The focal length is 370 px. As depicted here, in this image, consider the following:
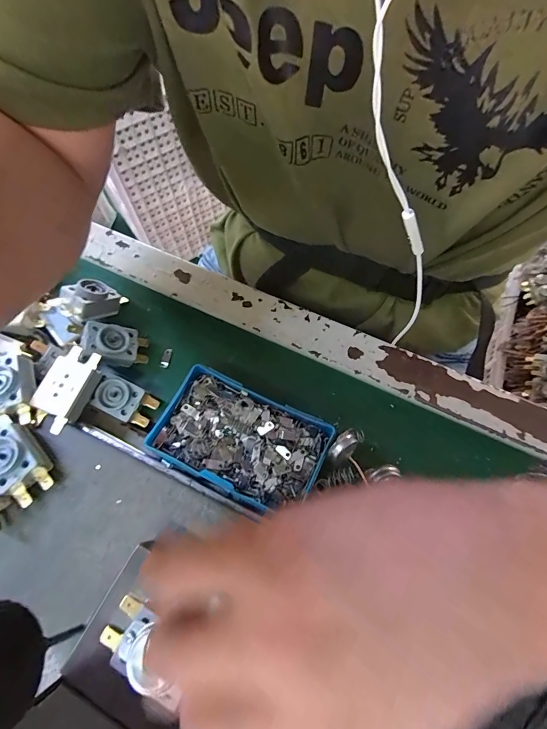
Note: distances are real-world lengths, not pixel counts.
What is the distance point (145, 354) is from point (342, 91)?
22.5 cm

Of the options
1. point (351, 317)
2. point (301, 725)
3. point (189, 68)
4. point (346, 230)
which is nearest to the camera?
point (301, 725)

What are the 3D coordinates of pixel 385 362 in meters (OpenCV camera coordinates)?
(0.091, -0.001, 0.297)

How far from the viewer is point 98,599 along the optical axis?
0.693 feet

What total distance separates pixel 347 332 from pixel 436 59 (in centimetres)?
18.3

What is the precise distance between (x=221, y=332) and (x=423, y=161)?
7.36 inches

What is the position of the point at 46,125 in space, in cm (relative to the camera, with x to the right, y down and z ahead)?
(-12.0, -12.6, 19.3)

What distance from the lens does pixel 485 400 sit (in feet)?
0.93

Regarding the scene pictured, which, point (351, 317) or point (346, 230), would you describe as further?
point (351, 317)

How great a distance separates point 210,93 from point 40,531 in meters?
0.28

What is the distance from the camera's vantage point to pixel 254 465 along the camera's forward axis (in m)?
0.26

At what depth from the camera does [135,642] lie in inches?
6.76

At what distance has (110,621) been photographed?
18.7 centimetres

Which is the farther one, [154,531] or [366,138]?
[154,531]

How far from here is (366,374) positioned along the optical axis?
0.959 ft

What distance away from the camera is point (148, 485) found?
0.24 m

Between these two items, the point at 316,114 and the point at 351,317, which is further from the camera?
the point at 351,317

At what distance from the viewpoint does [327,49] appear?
0.559ft

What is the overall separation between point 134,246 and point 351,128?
0.22m

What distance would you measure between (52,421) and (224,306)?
0.16 m

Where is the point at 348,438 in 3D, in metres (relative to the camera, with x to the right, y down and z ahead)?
(0.051, 0.050, 0.249)

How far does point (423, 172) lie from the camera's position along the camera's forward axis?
0.20 m

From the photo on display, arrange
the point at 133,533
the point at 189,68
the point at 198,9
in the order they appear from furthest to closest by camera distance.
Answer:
the point at 133,533 > the point at 189,68 > the point at 198,9
